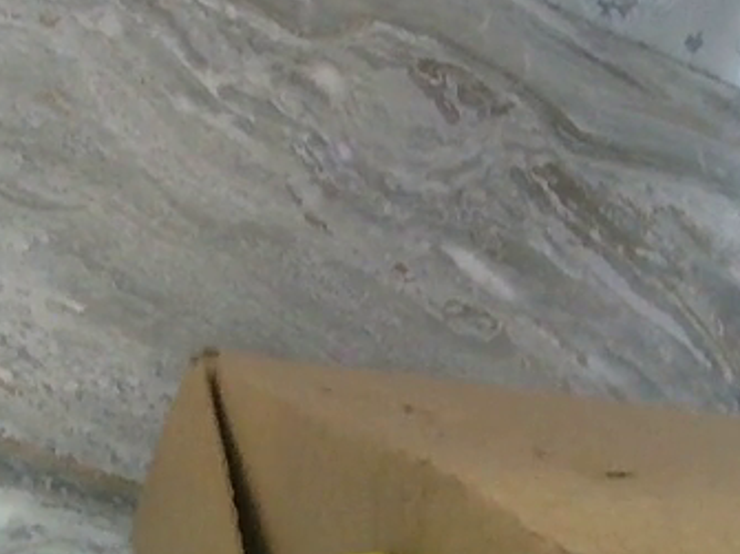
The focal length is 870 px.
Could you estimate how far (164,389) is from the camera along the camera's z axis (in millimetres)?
237

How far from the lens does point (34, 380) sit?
0.224m

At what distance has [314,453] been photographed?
111 millimetres

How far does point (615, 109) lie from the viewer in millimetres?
455

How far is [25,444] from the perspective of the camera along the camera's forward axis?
212 millimetres

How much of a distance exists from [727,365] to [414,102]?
172 millimetres

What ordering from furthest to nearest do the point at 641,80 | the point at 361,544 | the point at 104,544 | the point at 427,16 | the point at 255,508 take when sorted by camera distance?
1. the point at 641,80
2. the point at 427,16
3. the point at 104,544
4. the point at 255,508
5. the point at 361,544

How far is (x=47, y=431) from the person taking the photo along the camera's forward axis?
0.216 meters

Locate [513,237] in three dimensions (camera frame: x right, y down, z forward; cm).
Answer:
(5.7, -1.6, 34.5)

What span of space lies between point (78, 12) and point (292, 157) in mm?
100

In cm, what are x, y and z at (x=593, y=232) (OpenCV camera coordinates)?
(9.6, -1.9, 36.9)

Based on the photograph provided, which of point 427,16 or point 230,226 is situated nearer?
point 230,226

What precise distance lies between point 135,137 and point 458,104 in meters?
0.157

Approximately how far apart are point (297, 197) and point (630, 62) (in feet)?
0.920

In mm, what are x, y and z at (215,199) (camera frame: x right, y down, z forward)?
(-52, -26, 294)

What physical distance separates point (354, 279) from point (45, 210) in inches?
3.91

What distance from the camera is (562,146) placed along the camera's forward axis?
40.7cm

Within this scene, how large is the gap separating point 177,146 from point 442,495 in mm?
244

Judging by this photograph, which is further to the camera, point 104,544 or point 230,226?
point 230,226

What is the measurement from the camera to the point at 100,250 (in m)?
0.261

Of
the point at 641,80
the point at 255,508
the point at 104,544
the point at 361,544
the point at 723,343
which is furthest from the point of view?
the point at 641,80

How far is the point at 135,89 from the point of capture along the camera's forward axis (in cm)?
31.6

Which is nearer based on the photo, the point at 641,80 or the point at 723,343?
the point at 723,343
